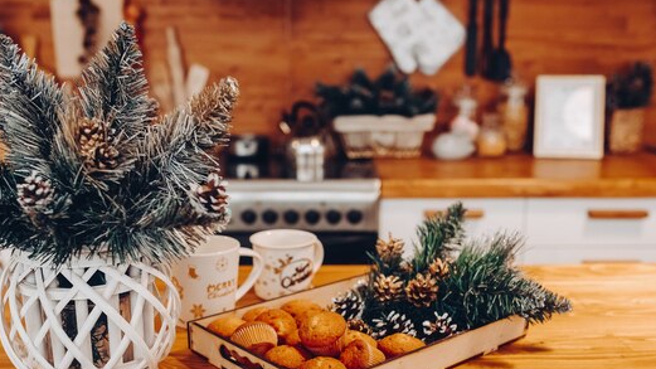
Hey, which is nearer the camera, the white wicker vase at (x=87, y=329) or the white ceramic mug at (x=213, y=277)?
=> the white wicker vase
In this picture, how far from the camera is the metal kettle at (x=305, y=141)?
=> 271.3 centimeters
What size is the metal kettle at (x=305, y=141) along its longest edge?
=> 20.0 centimeters
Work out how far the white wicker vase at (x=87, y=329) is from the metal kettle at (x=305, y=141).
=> 152.0 centimeters
